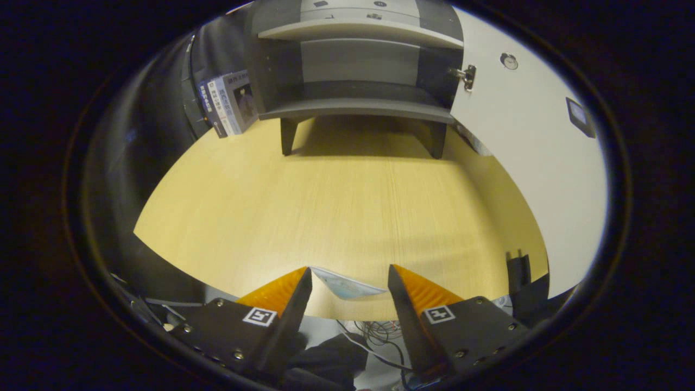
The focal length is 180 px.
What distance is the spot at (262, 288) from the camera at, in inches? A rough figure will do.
4 in
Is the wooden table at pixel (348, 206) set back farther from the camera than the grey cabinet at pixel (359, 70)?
no
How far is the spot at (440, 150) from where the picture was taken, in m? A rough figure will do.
0.33 m
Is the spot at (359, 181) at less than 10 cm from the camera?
no
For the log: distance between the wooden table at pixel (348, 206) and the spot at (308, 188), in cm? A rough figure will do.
8 cm
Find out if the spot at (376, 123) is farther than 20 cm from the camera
yes
